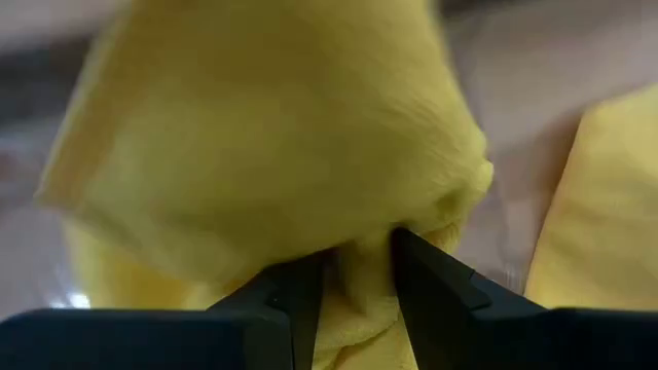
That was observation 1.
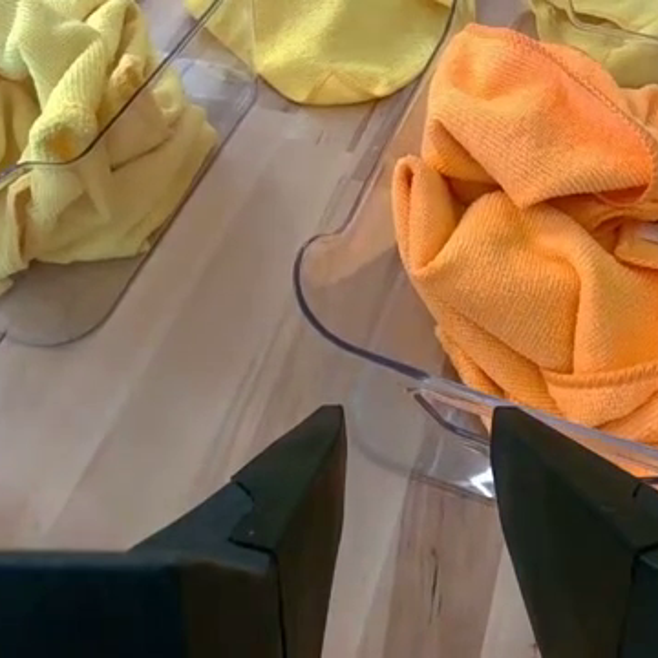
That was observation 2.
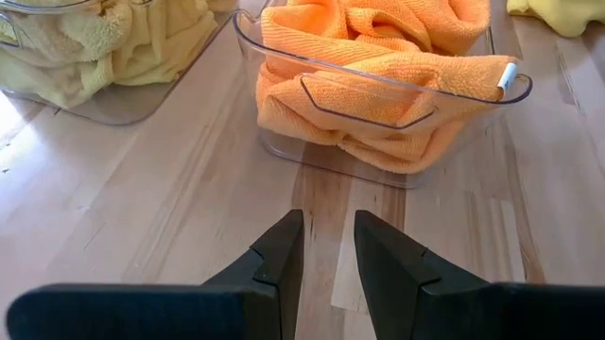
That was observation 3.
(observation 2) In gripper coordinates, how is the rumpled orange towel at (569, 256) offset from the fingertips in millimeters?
Roughly 68 millimeters right, 4 millimeters up and 137 millimeters forward.

